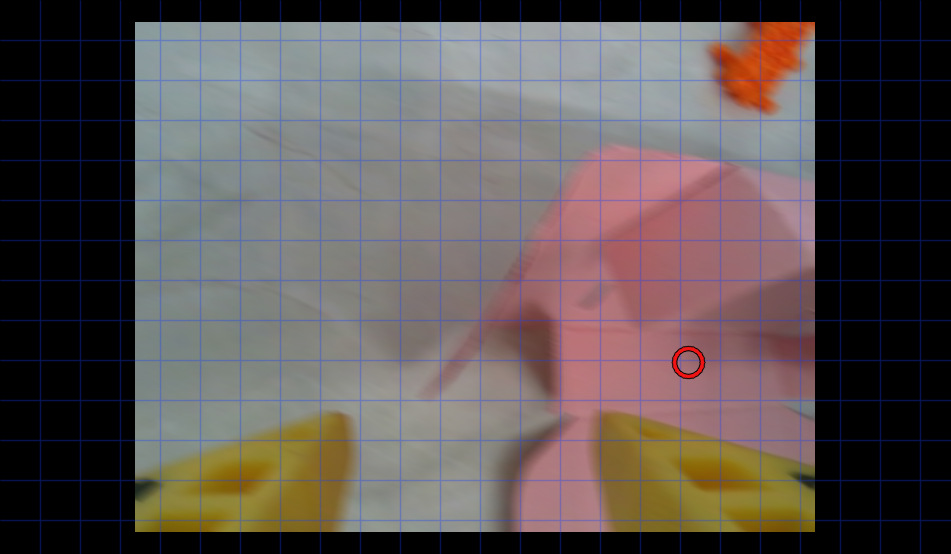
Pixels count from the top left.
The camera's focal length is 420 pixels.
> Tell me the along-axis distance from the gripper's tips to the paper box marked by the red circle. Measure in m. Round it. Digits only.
0.11
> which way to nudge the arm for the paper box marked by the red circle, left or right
right
